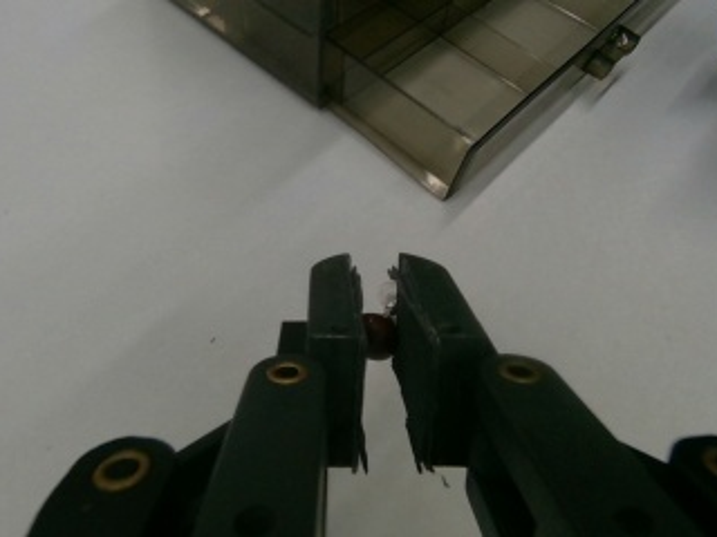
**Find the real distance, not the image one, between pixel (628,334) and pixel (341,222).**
11.1 cm.

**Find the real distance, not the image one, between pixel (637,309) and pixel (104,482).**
18.5 cm.

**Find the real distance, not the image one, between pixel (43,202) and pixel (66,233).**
1.9 cm.

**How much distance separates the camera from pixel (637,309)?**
18.4 cm.

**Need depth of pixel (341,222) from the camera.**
19.0 cm.

